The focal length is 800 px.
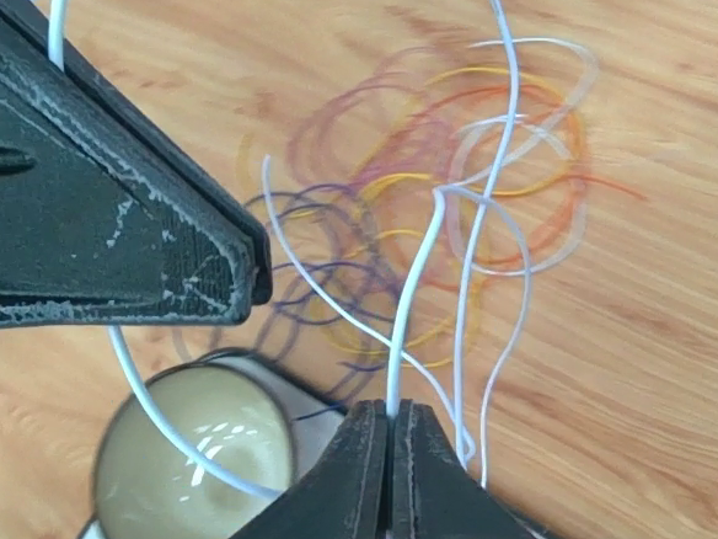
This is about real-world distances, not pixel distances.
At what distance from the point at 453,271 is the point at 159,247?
40.9 centimetres

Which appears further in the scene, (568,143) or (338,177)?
(338,177)

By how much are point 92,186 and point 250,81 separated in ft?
1.753

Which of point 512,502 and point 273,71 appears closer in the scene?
point 512,502

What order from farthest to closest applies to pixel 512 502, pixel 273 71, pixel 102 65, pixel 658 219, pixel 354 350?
1. pixel 102 65
2. pixel 273 71
3. pixel 354 350
4. pixel 658 219
5. pixel 512 502

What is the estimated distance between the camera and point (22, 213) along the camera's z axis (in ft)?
0.384

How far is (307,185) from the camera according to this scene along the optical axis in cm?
57.7

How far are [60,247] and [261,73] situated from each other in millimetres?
534

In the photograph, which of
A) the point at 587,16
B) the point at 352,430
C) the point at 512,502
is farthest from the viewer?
the point at 587,16

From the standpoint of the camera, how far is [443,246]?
1.721 feet

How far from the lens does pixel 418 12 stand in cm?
60.2

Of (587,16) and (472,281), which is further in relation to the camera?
(587,16)

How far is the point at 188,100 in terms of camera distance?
2.114 ft

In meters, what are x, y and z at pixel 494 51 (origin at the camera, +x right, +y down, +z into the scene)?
(0.097, -0.153, 0.568)

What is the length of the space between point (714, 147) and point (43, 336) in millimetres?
491

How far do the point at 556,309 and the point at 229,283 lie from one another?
0.393 m

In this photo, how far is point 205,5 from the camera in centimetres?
67.6

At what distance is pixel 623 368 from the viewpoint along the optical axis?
1.500ft

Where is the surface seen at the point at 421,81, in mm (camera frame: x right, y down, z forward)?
(45, -133, 578)

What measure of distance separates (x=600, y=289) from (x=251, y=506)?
0.831 feet

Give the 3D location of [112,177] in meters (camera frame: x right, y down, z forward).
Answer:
(-0.035, -0.013, 0.114)

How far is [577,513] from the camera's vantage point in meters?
0.436

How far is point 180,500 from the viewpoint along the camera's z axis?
49.7 cm
